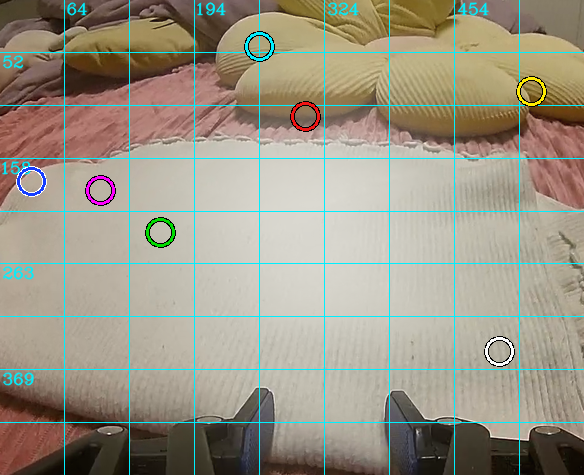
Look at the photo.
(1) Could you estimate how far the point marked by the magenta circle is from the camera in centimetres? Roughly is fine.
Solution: 31 cm.
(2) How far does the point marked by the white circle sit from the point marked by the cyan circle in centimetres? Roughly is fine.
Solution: 52 cm.
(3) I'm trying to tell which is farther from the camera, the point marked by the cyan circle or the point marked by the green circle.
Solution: The point marked by the cyan circle.
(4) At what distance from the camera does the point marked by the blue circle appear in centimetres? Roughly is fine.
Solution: 32 cm.
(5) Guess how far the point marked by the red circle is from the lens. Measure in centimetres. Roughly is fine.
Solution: 45 cm.
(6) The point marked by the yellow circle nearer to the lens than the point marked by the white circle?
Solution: No.
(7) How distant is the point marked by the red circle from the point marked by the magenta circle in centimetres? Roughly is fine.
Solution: 22 cm.
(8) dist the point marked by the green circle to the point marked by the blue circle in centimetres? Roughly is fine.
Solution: 15 cm.
